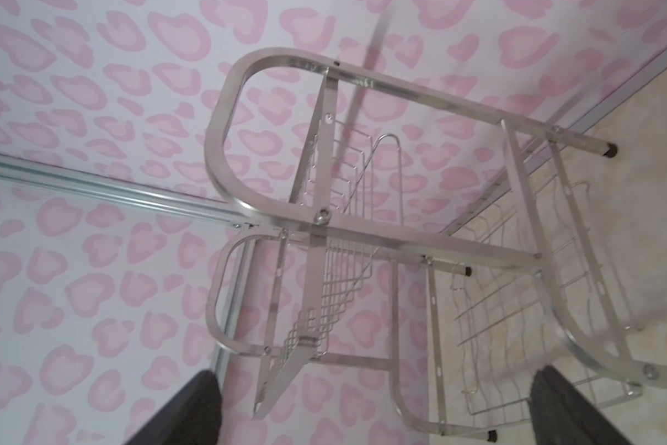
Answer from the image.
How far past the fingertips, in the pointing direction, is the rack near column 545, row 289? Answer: 151 mm.
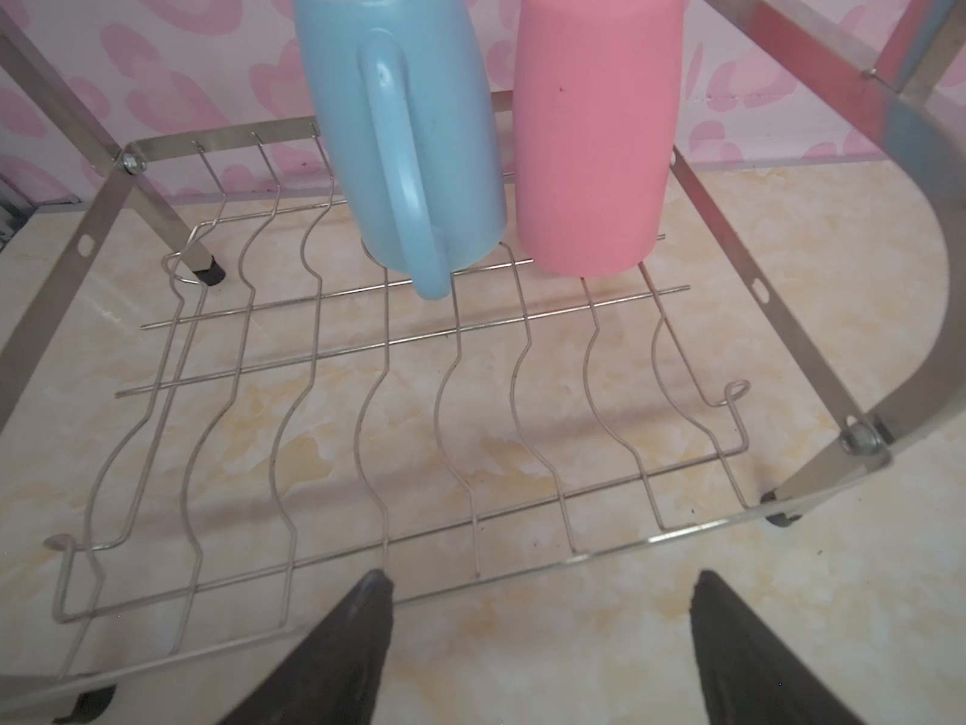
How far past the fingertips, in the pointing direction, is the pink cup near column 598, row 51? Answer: 113 mm.
